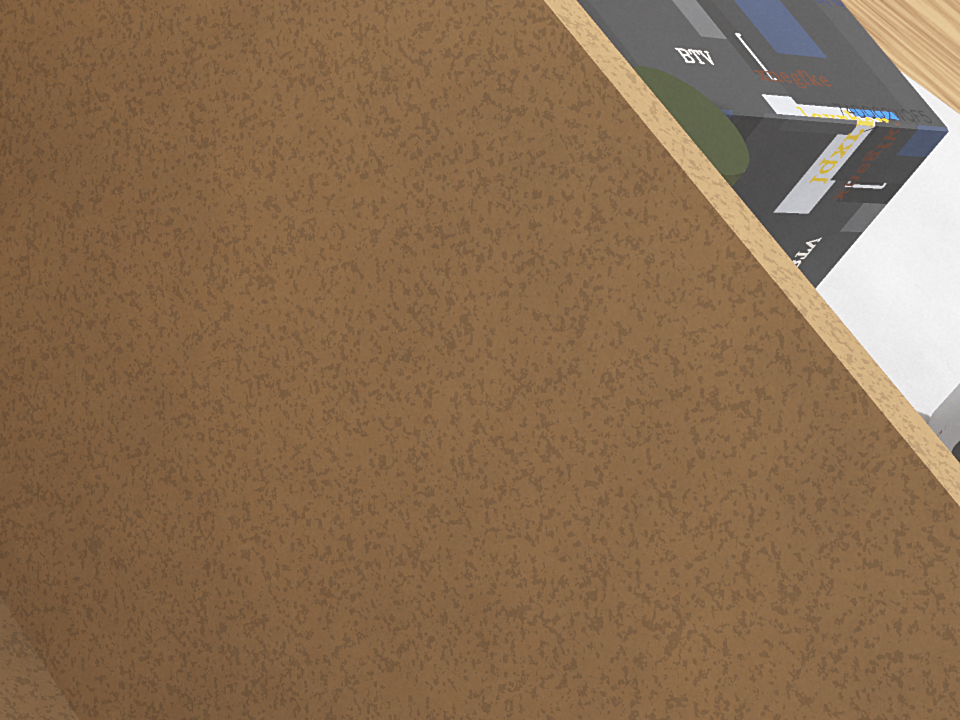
Input: How much distance separates the camera from the point at x=611, y=702 in millimetres? Tell me briefly.
Output: Roughly 475 millimeters from the viewpoint.
Input: Can you tell how far the point at x=204, y=370 is from the camera in millimetres? Answer in a sentence.
Output: The point at x=204, y=370 sits about 529 millimeters away.
Input: Guess how far the point at x=776, y=209 is from the lens. Measure in millimetres. Tell me briefly.
Output: Depth: 804 millimeters.
Input: If I'm looking through this camera, how far away is the point at x=94, y=340 in millimetres? Answer in a sentence.
Output: The depth is 547 millimeters.
